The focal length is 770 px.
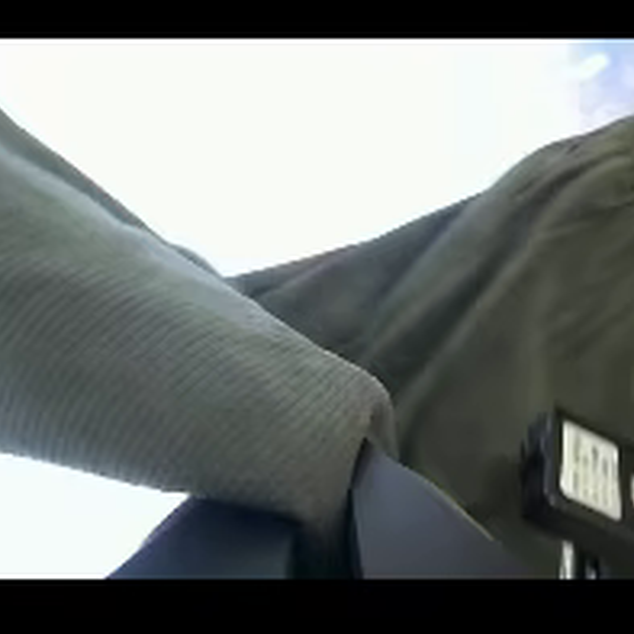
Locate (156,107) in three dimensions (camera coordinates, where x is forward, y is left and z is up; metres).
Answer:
(0.496, 0.104, 0.135)

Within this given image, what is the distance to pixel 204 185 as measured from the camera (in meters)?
0.487

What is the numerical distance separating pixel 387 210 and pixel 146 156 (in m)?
0.159

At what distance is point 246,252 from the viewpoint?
1.561 ft

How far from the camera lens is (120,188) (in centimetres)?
47.2

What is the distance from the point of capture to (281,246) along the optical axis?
48.3 centimetres

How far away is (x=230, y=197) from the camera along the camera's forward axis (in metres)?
0.488

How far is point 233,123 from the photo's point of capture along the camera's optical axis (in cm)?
50.8

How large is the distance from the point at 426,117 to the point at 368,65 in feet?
0.183

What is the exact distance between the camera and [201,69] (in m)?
0.515

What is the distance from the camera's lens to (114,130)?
483 mm

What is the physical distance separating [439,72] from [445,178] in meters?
0.091

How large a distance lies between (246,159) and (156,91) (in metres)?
0.073

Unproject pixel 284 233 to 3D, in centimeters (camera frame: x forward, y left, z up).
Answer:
(48.6, 2.0, 5.3)

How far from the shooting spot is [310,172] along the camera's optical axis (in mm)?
508

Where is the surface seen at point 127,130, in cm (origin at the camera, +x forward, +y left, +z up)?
(48.5, 12.0, 11.8)

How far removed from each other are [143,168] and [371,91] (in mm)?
174

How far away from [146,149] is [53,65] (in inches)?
3.17
